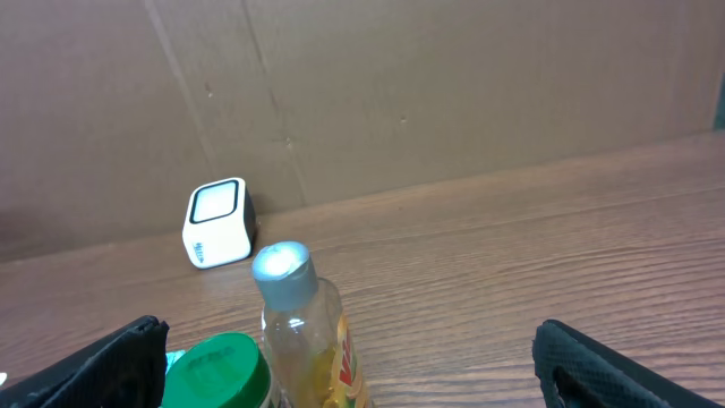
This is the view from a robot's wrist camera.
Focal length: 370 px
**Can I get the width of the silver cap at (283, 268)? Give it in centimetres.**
Measured across, the silver cap at (283, 268) comes to 2.9 cm.

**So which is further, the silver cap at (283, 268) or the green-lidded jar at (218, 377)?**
Out of the silver cap at (283, 268) and the green-lidded jar at (218, 377), the one further from the camera is the green-lidded jar.

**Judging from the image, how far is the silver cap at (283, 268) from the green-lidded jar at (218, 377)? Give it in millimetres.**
distance from the silver cap at (283, 268) to the green-lidded jar at (218, 377) is roughly 107 mm

